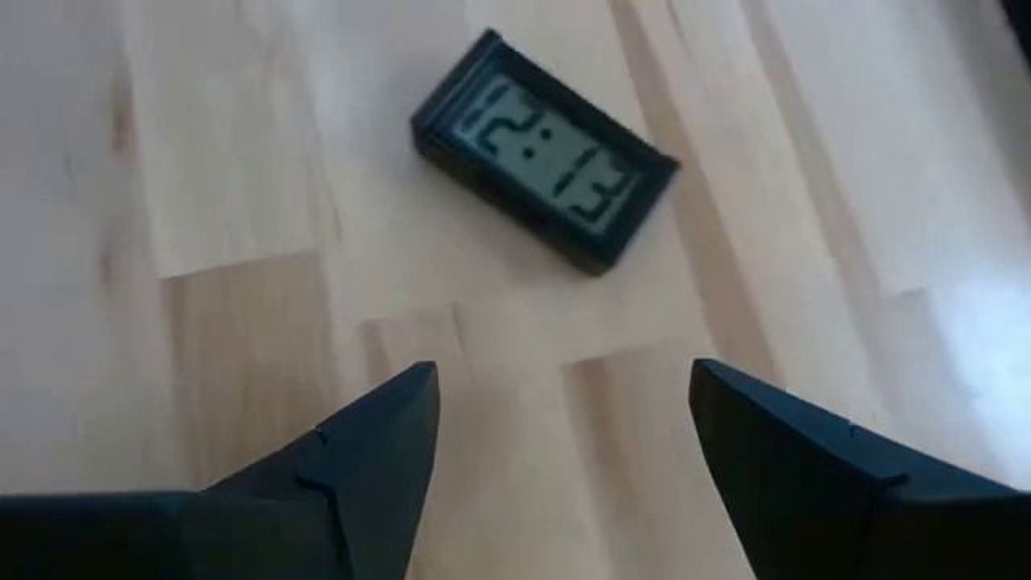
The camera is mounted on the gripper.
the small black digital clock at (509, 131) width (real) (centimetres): 4
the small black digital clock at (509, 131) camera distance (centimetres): 13
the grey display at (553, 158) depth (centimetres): 13
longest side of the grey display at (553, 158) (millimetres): 46
